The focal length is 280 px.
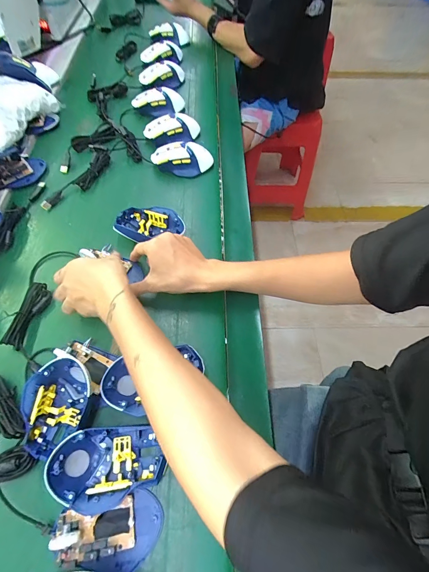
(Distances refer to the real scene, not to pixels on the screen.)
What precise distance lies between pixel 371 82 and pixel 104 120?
2.282m

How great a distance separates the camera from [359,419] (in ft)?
1.206

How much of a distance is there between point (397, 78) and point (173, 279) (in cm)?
262.0

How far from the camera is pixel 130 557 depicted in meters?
0.291

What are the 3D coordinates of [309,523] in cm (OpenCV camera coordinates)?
(5.2, 12.9, 15.4)

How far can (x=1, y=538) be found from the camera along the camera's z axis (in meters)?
0.304

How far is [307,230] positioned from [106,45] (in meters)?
1.081

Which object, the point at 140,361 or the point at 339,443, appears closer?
the point at 140,361

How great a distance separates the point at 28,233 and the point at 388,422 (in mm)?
611

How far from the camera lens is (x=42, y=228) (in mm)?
501

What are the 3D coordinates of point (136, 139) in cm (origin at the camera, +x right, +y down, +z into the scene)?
(-16.7, -31.6, 61.2)

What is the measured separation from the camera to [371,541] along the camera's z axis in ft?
0.464

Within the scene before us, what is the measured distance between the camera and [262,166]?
1.534m

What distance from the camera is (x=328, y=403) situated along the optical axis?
1.308ft

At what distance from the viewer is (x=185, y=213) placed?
524mm

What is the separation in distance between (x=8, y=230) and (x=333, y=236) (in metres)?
1.396

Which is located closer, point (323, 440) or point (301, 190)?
point (323, 440)

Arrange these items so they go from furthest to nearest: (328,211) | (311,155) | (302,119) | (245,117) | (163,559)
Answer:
(328,211)
(311,155)
(302,119)
(245,117)
(163,559)

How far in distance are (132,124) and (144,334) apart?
1.860 ft

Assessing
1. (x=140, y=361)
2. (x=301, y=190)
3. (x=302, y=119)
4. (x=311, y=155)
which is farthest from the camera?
(x=301, y=190)

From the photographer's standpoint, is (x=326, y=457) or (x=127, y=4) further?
(x=127, y=4)

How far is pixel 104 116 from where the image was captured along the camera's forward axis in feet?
2.053

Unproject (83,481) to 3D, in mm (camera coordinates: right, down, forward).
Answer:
(-141, 211, 307)
